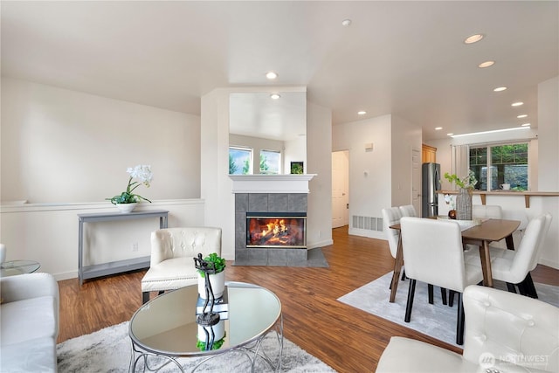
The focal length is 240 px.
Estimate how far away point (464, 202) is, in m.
2.74
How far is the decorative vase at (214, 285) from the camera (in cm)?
155.6
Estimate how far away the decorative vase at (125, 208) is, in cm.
331.5
